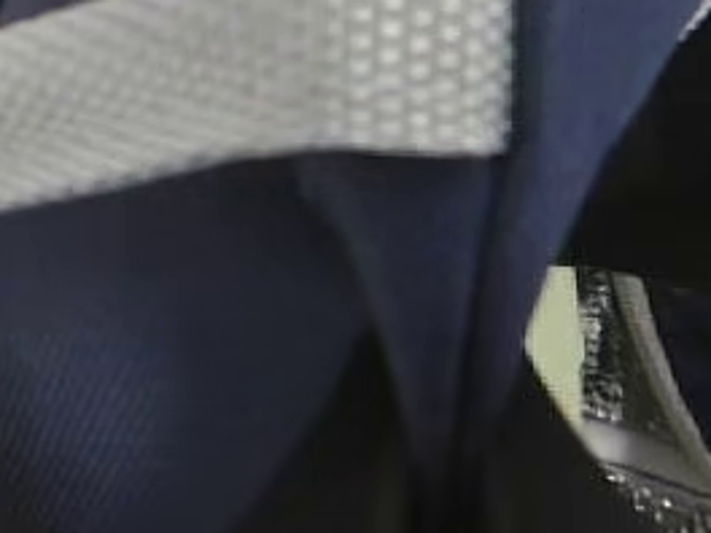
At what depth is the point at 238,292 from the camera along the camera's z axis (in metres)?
0.133

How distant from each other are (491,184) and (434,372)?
0.050 feet

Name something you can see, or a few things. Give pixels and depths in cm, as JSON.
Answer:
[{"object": "grey webbing handle", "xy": [136, 68], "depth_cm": 10.7}]

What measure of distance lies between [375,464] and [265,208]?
0.035m

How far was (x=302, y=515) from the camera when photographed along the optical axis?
9.4 centimetres

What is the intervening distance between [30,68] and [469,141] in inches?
1.51

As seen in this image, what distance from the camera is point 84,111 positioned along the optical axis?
10.9cm

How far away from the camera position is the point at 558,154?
0.335ft

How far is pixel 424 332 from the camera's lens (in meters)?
0.103

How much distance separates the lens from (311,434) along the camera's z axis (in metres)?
0.107

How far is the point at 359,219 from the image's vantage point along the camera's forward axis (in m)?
0.105

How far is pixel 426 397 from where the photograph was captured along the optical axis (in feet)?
0.340

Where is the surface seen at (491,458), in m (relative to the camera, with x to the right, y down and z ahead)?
(0.011, 0.015, 0.105)

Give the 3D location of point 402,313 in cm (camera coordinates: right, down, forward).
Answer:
(0.4, 0.4, 10.4)

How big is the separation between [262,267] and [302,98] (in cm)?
3.3
